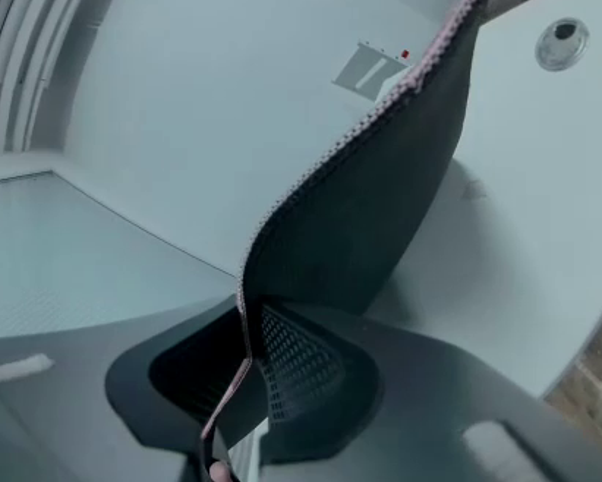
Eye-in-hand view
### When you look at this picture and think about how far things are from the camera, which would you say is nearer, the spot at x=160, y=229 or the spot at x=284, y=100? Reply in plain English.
The spot at x=284, y=100, by the look of it.

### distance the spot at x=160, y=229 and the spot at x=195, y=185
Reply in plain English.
Around 0.319 m.

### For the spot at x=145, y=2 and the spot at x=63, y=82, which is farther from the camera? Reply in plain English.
The more distant is the spot at x=63, y=82.

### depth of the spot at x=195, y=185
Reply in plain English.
The depth is 1.008 m.

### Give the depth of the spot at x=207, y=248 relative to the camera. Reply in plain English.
1.121 m.

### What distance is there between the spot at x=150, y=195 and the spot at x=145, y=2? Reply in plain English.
Roughly 1.173 m.

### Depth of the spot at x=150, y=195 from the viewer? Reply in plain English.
1.023 m.

